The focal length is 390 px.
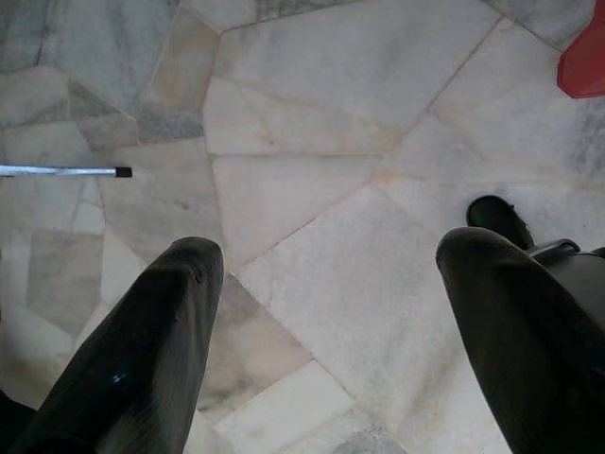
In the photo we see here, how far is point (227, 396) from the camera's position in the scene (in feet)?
2.608

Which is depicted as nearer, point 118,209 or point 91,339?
point 91,339

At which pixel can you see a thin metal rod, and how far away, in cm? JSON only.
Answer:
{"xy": [57, 170], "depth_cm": 76.8}

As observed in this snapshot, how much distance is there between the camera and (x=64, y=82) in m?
0.864

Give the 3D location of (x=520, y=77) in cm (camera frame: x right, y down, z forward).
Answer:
(31.6, -22.5, 56.6)

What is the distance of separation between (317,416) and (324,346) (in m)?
0.143

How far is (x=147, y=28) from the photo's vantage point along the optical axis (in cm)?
76.4

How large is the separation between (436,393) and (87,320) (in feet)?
2.643

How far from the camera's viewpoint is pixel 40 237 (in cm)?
95.0

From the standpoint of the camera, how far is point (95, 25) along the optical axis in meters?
0.814

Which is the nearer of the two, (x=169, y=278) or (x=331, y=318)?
(x=169, y=278)

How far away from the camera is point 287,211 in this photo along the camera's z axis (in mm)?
700

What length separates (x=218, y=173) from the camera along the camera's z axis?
0.741 meters

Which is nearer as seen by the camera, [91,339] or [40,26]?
[91,339]

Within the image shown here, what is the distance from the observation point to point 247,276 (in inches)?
29.26

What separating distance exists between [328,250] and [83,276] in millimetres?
625

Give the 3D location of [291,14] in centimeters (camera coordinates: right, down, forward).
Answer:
(-2.8, -36.9, 65.8)

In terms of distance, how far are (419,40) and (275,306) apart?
20.54 inches
